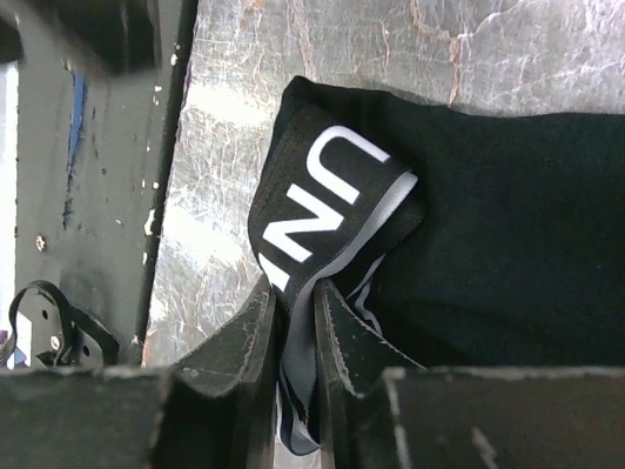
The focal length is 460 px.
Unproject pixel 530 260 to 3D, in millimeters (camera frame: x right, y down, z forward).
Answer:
(53, 6, 112)

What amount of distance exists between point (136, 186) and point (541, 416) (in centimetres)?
20.2

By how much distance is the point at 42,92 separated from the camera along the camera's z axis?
0.229 meters

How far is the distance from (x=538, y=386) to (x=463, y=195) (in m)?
0.092

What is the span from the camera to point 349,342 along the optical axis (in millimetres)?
94

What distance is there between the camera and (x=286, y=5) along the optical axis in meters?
0.150

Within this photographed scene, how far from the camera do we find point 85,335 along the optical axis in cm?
24.2

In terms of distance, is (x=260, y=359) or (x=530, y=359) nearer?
(x=260, y=359)

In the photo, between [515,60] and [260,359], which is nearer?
[260,359]

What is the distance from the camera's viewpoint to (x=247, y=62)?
6.40 inches

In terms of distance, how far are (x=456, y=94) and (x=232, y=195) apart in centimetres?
9.1

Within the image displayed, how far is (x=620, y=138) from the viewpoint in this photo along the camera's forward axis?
103 millimetres

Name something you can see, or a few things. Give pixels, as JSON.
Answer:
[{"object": "band", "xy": [323, 196]}]

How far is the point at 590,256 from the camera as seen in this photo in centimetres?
10.4

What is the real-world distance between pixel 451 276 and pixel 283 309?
0.147 feet

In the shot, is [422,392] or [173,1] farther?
[173,1]

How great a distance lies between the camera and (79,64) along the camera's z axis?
0.069 meters

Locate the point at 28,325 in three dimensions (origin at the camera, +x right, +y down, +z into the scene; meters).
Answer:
(-0.162, 0.052, 0.258)
